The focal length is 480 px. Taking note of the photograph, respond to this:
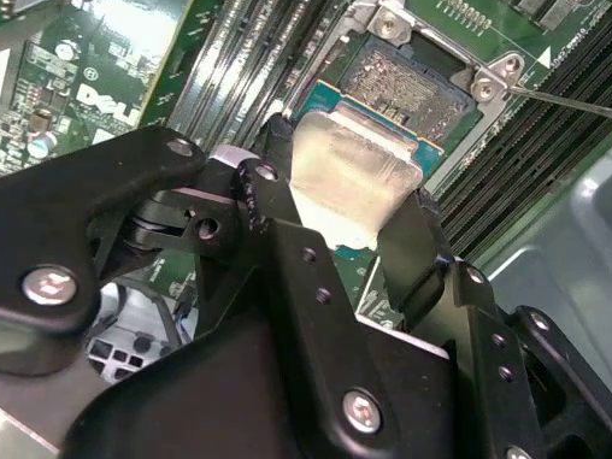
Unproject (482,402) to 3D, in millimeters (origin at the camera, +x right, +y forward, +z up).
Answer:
(28, 76, -28)

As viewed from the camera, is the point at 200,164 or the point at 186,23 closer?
the point at 200,164

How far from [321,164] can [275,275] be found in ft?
0.22

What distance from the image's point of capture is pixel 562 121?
18.7cm

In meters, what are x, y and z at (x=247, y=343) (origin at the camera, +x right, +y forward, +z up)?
(-0.009, 0.072, -0.017)

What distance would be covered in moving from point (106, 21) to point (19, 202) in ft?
0.42

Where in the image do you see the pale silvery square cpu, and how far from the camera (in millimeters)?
[355, 168], 144 millimeters

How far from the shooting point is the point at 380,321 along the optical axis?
27.0 centimetres

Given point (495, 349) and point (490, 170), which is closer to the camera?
point (495, 349)

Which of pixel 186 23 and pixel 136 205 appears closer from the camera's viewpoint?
pixel 136 205

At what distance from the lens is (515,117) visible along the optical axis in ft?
0.62

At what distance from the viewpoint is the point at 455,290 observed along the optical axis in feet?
0.37

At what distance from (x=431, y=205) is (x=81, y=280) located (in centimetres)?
10.7

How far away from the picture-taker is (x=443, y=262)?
0.12 metres

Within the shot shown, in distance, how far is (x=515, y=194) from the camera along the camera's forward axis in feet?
0.70

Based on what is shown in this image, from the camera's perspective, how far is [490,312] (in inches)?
4.25

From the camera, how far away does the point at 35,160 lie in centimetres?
21.0
